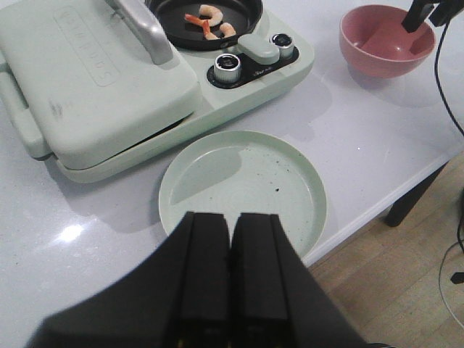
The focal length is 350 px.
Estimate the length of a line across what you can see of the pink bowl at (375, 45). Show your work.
Real size ≈ 13.5 cm
Opposite edges: (339, 41), (434, 41)
Size in the image = 434 - 339 = 95 px
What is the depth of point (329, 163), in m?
0.447
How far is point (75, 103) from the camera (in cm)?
35.6
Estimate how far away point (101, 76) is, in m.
0.373
